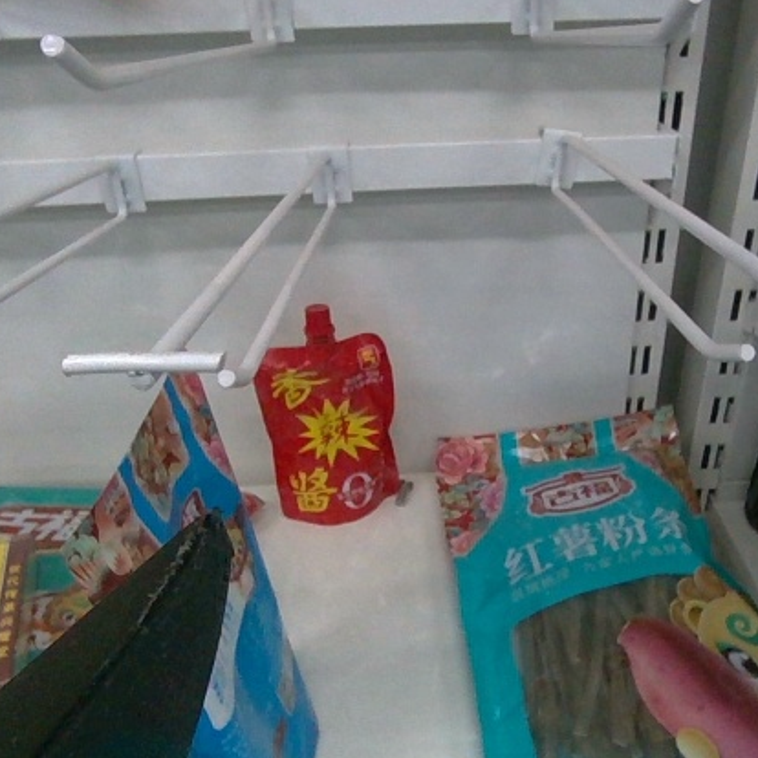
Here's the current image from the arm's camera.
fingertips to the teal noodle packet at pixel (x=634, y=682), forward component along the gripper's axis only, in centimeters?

Still 18.0 cm.

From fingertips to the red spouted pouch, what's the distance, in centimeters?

I estimate 43.7 cm.

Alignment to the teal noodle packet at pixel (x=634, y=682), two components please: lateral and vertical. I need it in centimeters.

That's 8.4 cm right and 26.5 cm down.

